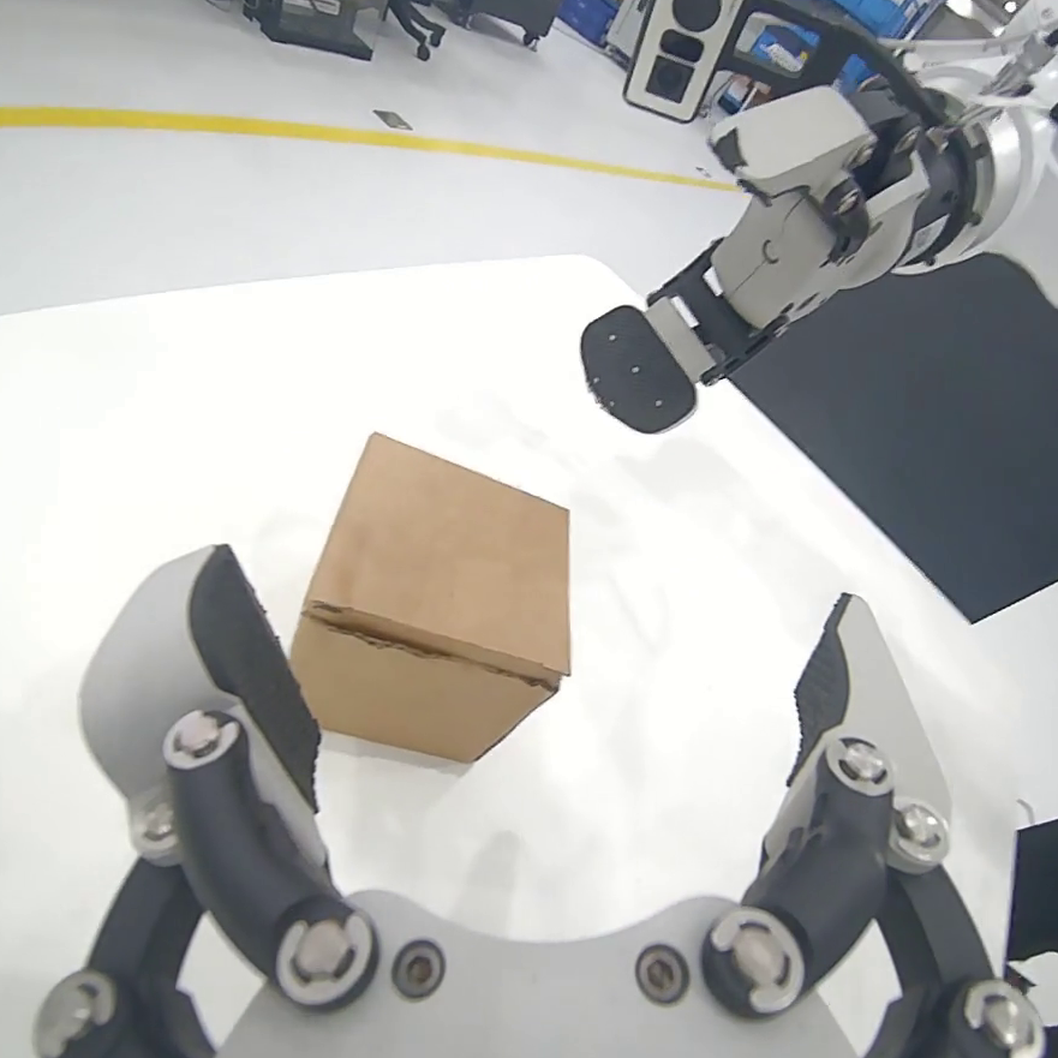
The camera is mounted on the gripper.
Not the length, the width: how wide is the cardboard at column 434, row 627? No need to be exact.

about 8 cm

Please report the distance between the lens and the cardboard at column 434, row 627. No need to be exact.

about 17 cm

